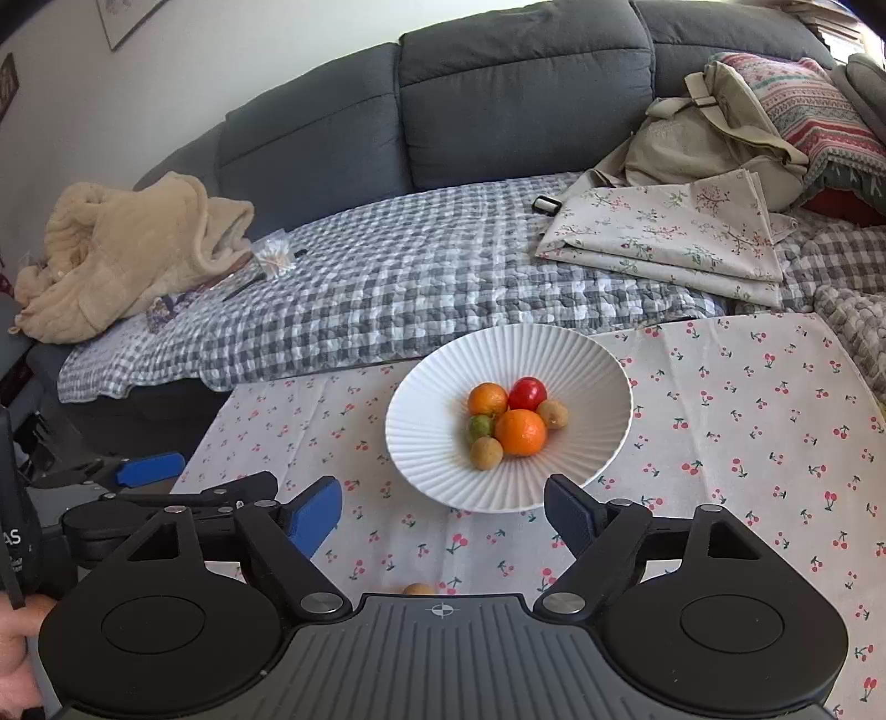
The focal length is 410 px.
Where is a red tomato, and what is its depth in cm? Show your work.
Location: (528, 391)
Opposite edges: (509, 392), (547, 395)
Span in the image = sqrt((547 - 509)^2 + (395 - 392)^2) = 38 px
Actual span ≈ 3.4 cm
Distance from the camera = focal length * actual span / span in the image = 410 * 3.4 / 38 = 36.7 cm
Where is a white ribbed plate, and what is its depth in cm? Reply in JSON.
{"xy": [437, 437], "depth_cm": 36.7}
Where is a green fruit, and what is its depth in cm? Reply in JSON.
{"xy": [479, 428], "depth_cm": 35.2}
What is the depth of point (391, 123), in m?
0.84
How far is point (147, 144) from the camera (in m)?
1.11
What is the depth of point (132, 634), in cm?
3.9
